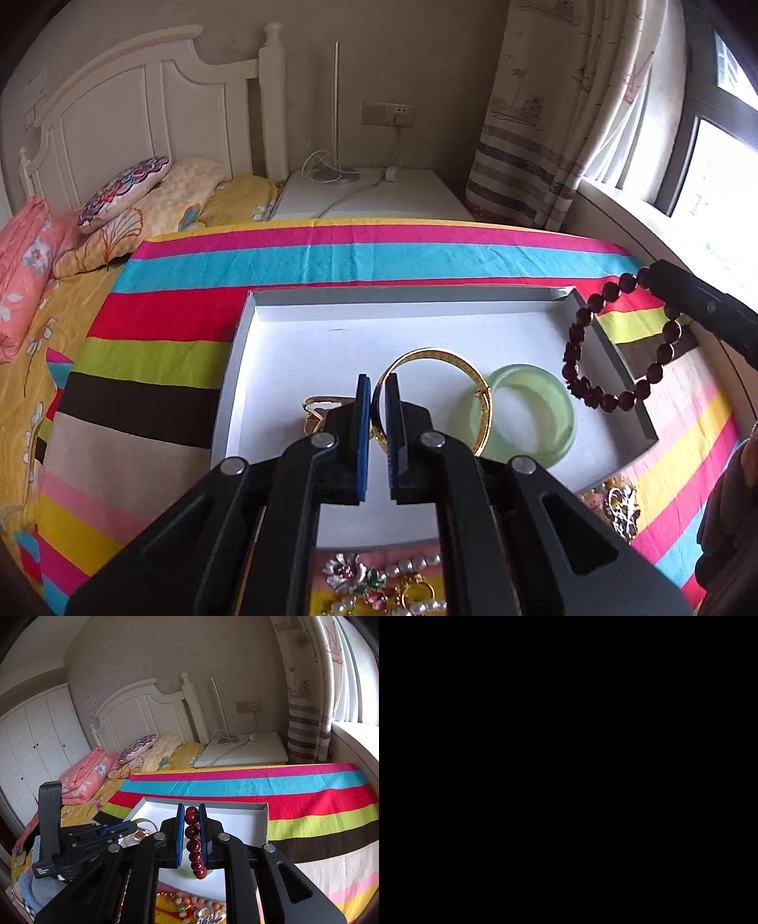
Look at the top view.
If I'm looking through this camera, how far away is the spot at pixel [380, 137] (mm)? Digits only. 883
If I'm looking through this camera, how far away is the spot at pixel [594, 482] (mm)? Digits only. 134
If I'm looking through this camera, how far away is the striped multicolour cloth at [380, 257] (mm)? Digits only. 300
If I'm looking through this camera, how far away is the white tray at [304, 342] (mm)? Digits only. 210
If I'm looking through this camera, how far away is the white nightstand at [375, 199] (mm)? Digits only. 744
If I'm looking through this camera, how far away is the spot at pixel [135, 319] (mm)? Digits only. 214
Is the spot at pixel [365, 422] farther from the camera than the spot at pixel [225, 362]? No.
The spot at pixel [472, 86] is how far from the camera (mm)? Digits only. 757
